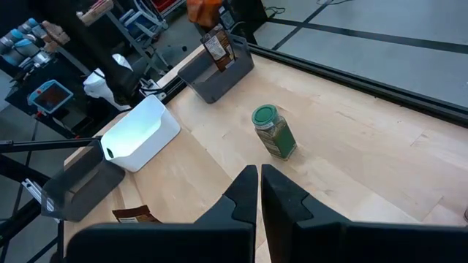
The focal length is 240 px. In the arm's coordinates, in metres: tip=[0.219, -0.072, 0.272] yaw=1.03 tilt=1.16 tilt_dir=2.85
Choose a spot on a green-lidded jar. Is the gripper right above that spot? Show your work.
Green-lidded jar: at (272, 128)
Where the gripper would land: below the picture
Error right in the picture ≈ -0.047 m
Error up in the picture ≈ 0.202 m
Picture right, in the arm's axes = (cos(yaw), sin(yaw)) = (cos(1.03), sin(1.03)) = (0.515, 0.857)
Picture up, in the arm's axes = (-sin(yaw), cos(yaw)) = (-0.857, 0.515)
Move = error right * picture right + error up * picture up = -0.047 * (0.515, 0.857) + 0.202 * (-0.857, 0.515) = (-0.197, 0.064) m
Goal = tip + move = (0.219, -0.072) + (-0.197, 0.064) = (0.022, -0.008) m
Length of the move = sqrt((-0.197)^2 + 0.064^2) = 0.207 m
Lined up (within 0.02 m)? 0.207 >= 0.02, so no
